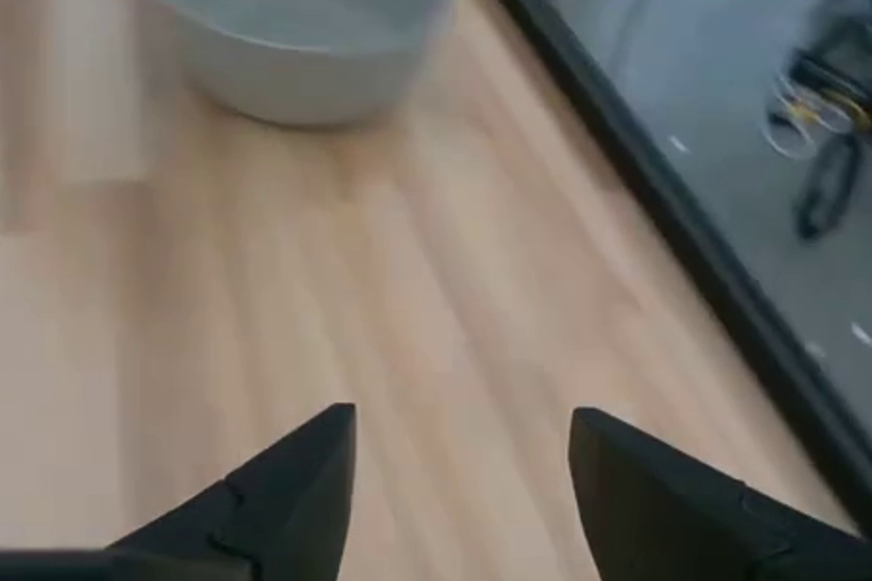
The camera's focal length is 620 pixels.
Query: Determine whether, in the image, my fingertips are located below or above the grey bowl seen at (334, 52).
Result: In the image, the fingertips are below the grey bowl seen at (334, 52).
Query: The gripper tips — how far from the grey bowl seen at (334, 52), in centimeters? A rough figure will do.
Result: The distance separating the grey bowl seen at (334, 52) from the fingertips is 24 cm.
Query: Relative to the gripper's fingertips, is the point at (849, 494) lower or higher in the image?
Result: In the image, the point at (849, 494) appears lower than the gripper's fingertips.
